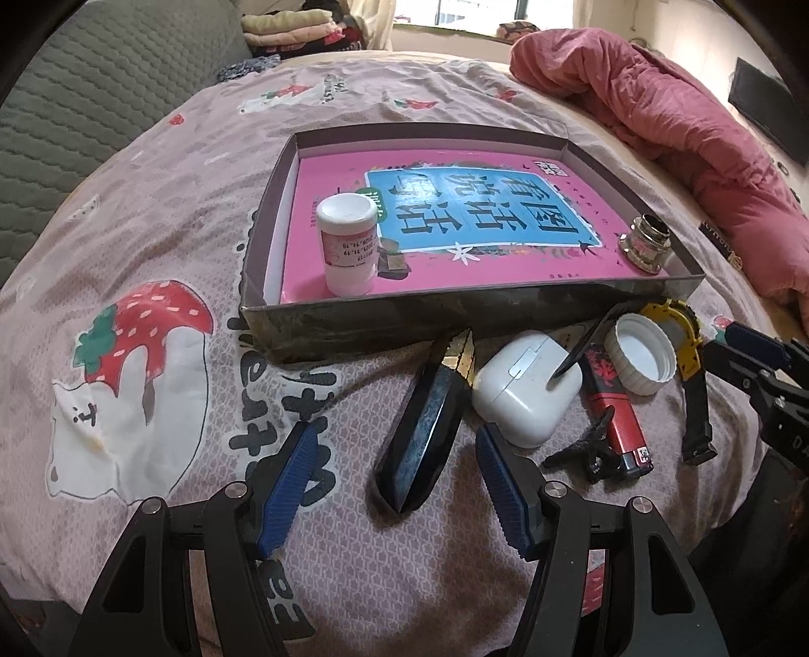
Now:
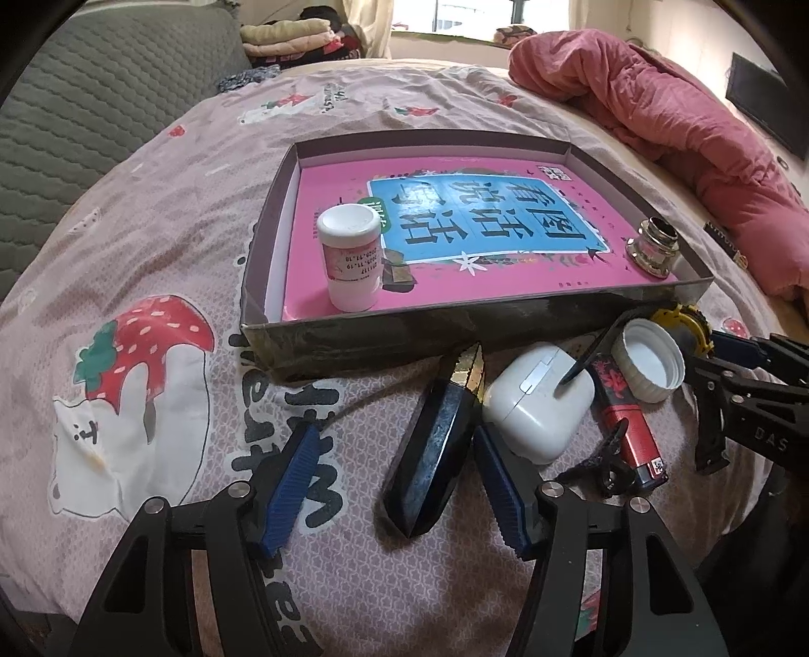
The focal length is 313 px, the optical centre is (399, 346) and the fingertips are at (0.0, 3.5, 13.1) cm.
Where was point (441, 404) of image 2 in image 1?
[432, 386]
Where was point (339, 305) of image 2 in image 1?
[335, 290]
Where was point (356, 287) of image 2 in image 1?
[352, 273]
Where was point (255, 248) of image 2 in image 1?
[254, 235]
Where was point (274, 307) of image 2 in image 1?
[272, 291]
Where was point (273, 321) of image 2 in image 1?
[272, 304]
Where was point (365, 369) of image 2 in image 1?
[359, 352]
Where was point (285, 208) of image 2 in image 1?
[285, 196]
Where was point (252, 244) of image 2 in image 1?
[252, 231]
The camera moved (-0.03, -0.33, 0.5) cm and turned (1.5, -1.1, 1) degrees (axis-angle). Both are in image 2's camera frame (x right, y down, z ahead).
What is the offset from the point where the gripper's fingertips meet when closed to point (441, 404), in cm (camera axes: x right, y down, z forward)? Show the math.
Match in image 1: (432, 386)
Lens distortion: too large to triangulate
Estimated depth ≈ 11.5 cm
Right of the camera = (x - centre x) × depth / focal length = (441 - 399) × 11.5 / 313 = 1.5 cm
Down from the camera = (y - centre y) × depth / focal length = (404 - 346) × 11.5 / 313 = 2.1 cm
Offset = (right, down, depth) - fingertips = (1.5, 2.1, 11.5) - (0.0, 3.5, 13.1) = (1.5, -1.4, -1.6) cm
Between the fingers? maybe
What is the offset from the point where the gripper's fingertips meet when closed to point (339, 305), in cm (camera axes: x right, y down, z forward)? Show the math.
Match in image 1: (335, 290)
Lens distortion: small
Corrected for the turn = (335, 290) rotated by (-1.5, 1.1, -1) degrees = (341, 300)
Disparity in y = 300 - 305 = -5 px, too small to triangulate
Estimated depth ≈ 14.8 cm
Right of the camera = (x - centre x) × depth / focal length = (339 - 399) × 14.8 / 313 = -2.8 cm
Down from the camera = (y - centre y) × depth / focal length = (305 - 346) × 14.8 / 313 = -1.9 cm
Offset = (right, down, depth) - fingertips = (-2.8, -1.9, 14.8) - (0.0, 3.5, 13.1) = (-2.8, -5.4, 1.7) cm
Between the fingers? no
